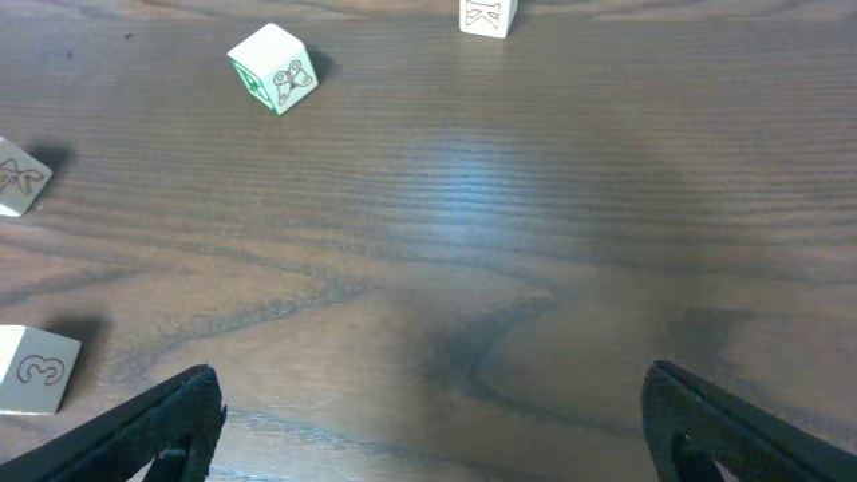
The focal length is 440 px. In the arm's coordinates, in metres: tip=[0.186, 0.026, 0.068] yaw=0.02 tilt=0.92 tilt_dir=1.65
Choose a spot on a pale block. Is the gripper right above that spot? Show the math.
Pale block: at (24, 174)
Where the gripper would land: (440, 428)
Offset right in the image ≈ -0.221 m
Offset up in the image ≈ 0.121 m
Image right, in the arm's axes = (cos(yaw), sin(yaw)) = (cos(0.02), sin(0.02)) = (1.000, 0.020)
Image up, in the arm's axes = (-sin(yaw), cos(yaw)) = (-0.020, 1.000)
Move = offset right × image right + offset up × image up = -0.221 × (1.000, 0.020) + 0.121 × (-0.020, 1.000) = (-0.223, 0.117) m
Goal = tip + move = (0.186, 0.026) + (-0.223, 0.117) = (-0.037, 0.143) m
Distance to move = √((-0.223)² + 0.117²) = 0.252 m
Lined up (within 0.02 m)? 0.252 ≥ 0.02, so no
